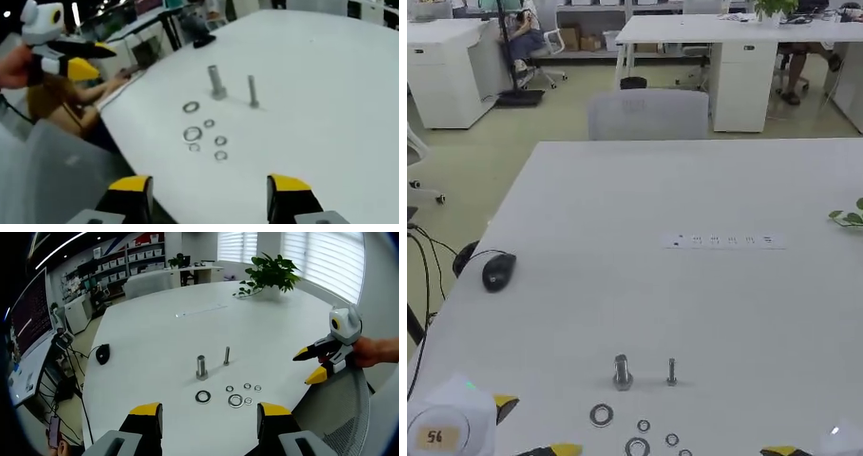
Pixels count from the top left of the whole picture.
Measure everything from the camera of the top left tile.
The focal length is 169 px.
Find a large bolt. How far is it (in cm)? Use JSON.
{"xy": [216, 81], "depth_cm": 31.9}
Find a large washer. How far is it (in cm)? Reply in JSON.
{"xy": [192, 107], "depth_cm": 34.3}
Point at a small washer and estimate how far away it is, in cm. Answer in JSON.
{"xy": [208, 122], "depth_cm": 29.4}
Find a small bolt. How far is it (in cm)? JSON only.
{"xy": [253, 92], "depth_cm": 28.3}
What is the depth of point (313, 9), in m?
0.775
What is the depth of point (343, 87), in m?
0.252
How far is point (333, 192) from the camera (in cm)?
13.2
